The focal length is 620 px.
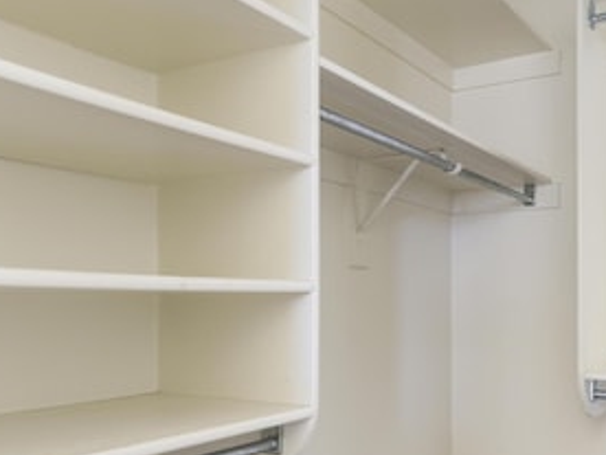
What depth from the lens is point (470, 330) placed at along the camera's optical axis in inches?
88.1

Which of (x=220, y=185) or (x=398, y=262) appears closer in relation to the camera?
(x=220, y=185)

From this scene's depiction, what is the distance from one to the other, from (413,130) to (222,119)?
51 cm

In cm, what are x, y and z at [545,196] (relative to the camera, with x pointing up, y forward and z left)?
(12, 210, -85)

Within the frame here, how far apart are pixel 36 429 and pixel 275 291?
0.41 meters

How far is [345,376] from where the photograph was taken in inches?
70.6

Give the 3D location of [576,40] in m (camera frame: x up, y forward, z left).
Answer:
(0.61, 1.99, -0.89)

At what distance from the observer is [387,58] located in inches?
80.2

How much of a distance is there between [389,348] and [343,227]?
17.0 inches

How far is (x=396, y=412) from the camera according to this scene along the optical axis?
198 centimetres

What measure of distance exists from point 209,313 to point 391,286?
85cm

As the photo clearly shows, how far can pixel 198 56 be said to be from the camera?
1346mm

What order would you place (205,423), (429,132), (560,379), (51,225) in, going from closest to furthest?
(205,423), (51,225), (429,132), (560,379)

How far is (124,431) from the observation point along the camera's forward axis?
992 millimetres

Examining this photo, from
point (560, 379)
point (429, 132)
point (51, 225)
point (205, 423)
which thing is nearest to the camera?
point (205, 423)

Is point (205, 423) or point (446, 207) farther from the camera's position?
point (446, 207)

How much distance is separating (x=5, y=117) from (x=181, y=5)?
33 cm

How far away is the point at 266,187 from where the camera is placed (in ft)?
4.07

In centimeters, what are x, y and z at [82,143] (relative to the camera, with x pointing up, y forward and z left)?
(12, 111, 32)

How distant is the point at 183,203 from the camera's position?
4.50ft

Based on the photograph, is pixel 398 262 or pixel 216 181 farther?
pixel 398 262

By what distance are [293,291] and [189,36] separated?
1.61 ft

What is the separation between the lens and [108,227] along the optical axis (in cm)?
131
